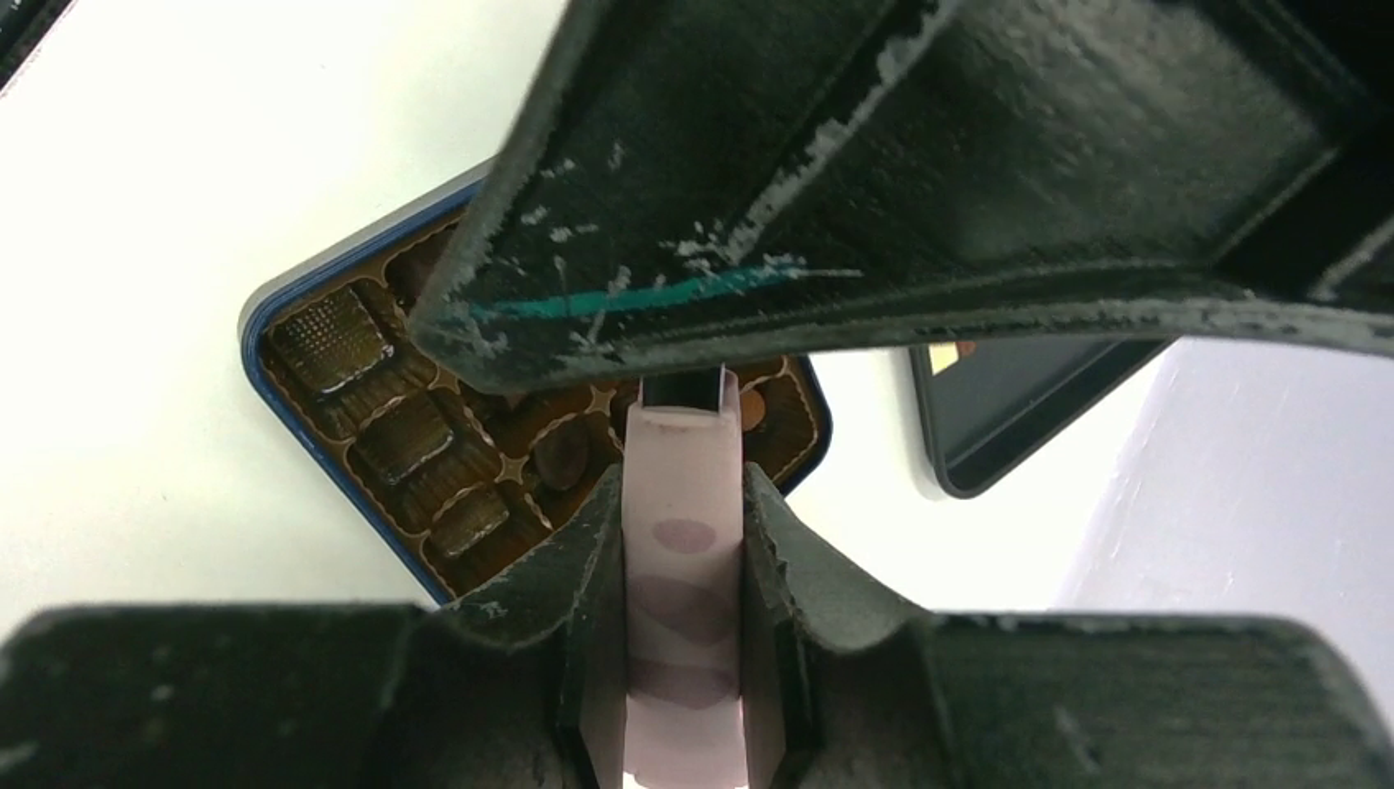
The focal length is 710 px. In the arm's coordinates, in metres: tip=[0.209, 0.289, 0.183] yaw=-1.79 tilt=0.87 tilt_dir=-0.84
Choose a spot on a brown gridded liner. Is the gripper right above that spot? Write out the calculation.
Brown gridded liner: at (477, 467)
Spot straight below the gripper: (444, 363)
Error right in the picture ≈ -0.002 m
Error up in the picture ≈ -0.034 m
Picture right, in the arm's axes = (cos(yaw), sin(yaw)) = (cos(-1.79), sin(-1.79)) = (-0.217, -0.976)
Picture up, in the arm's axes = (-sin(yaw), cos(yaw)) = (0.976, -0.217)
Move = error right · picture right + error up · picture up = -0.002 · (-0.217, -0.976) + (-0.034) · (0.976, -0.217) = (-0.033, 0.009) m
Goal = tip + move = (0.209, 0.289) + (-0.033, 0.009) = (0.176, 0.298) m
Distance to move = √((-0.033)² + 0.009²) = 0.034 m
Lined up (within 0.02 m)? 0.034 ≥ 0.02, so no
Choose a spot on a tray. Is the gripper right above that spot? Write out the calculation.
Tray: at (1003, 390)
Spot straight below the gripper: (444, 363)
Error right in the picture ≈ 0.387 m
Error up in the picture ≈ -0.056 m
Picture right, in the arm's axes = (cos(yaw), sin(yaw)) = (cos(-1.79), sin(-1.79)) = (-0.217, -0.976)
Picture up, in the arm's axes = (-sin(yaw), cos(yaw)) = (0.976, -0.217)
Move = error right · picture right + error up · picture up = 0.387 · (-0.217, -0.976) + (-0.056) · (0.976, -0.217) = (-0.139, -0.366) m
Goal = tip + move = (0.209, 0.289) + (-0.139, -0.366) = (0.070, -0.077) m
Distance to move = √((-0.139)² + (-0.366)²) = 0.392 m
Lined up (within 0.02 m)? 0.392 ≥ 0.02, so no
